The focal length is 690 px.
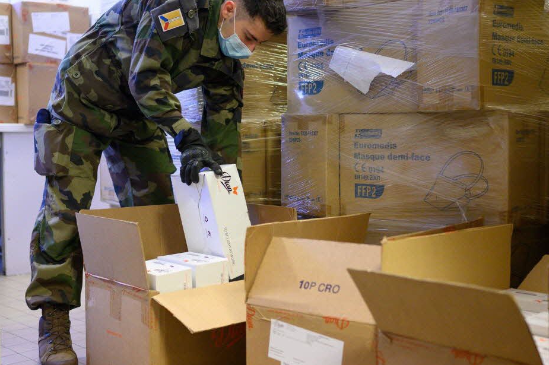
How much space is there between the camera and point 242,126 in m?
2.53

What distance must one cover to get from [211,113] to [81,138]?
1.43 feet

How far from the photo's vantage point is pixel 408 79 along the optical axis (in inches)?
81.4

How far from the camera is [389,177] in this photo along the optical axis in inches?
84.0

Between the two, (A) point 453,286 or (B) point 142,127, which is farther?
(B) point 142,127

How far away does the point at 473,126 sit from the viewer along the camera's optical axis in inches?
77.8

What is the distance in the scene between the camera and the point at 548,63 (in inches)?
83.6

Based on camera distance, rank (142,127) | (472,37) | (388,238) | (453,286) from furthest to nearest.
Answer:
1. (142,127)
2. (472,37)
3. (388,238)
4. (453,286)

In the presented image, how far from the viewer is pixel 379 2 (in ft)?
7.00

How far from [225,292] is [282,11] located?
859 mm

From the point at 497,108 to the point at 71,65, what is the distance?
52.5 inches

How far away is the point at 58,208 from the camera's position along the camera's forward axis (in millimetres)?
2212

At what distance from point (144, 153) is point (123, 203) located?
0.22 metres

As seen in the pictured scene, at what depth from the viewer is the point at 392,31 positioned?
6.87ft

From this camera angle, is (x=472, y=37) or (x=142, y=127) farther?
(x=142, y=127)

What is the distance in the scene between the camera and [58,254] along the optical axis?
2.22m

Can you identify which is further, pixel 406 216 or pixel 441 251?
pixel 406 216

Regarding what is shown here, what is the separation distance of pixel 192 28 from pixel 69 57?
0.47 m

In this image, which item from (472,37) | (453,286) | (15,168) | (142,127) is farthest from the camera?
(15,168)

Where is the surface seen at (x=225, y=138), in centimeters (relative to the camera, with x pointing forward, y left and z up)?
(234, 16, 15)

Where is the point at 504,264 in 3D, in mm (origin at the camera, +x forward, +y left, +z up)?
(1799, -595, -213)

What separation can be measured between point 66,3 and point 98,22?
5.83 feet

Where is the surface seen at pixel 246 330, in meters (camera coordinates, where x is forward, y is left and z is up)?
(1.87, 0.08, -0.40)
